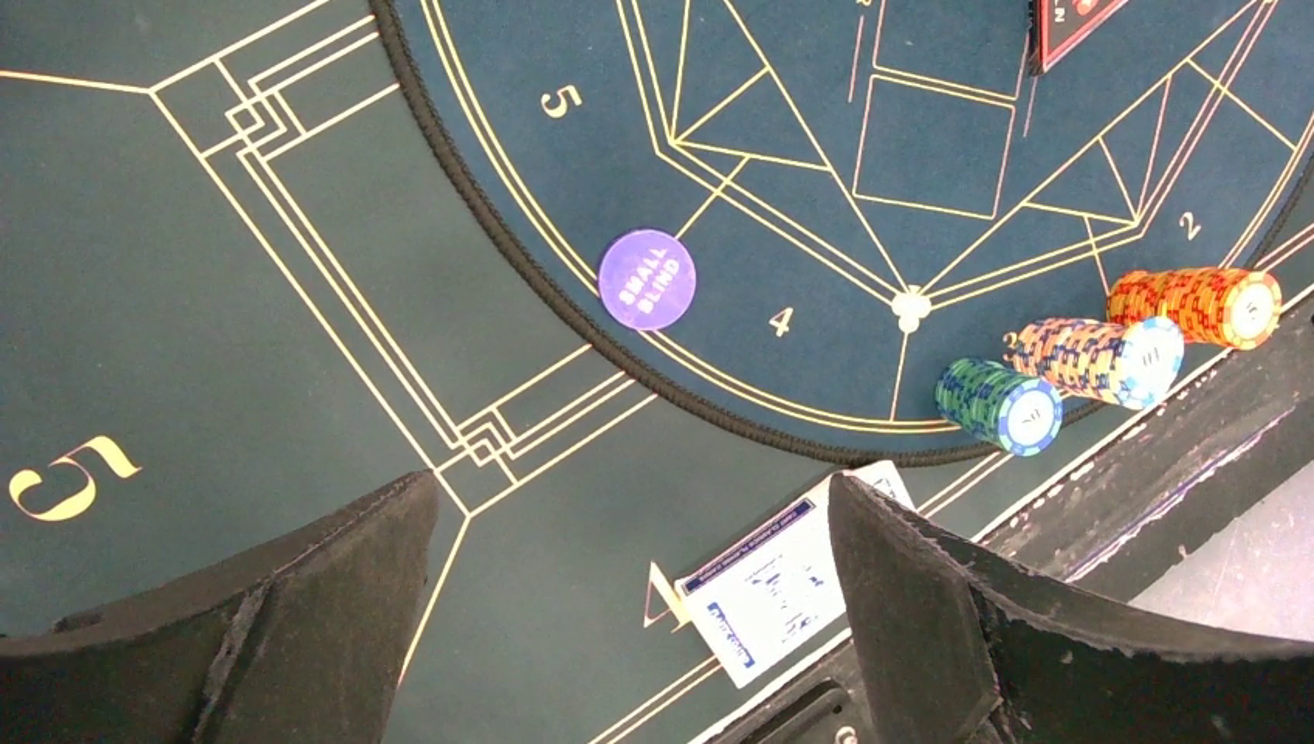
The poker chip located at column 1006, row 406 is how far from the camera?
I'd say 33.0 cm.
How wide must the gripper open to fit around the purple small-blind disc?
Roughly 4.6 cm.
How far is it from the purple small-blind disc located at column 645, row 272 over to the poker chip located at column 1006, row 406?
About 19.1 cm apart.
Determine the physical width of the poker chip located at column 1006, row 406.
Somewhere near 3.9 cm.
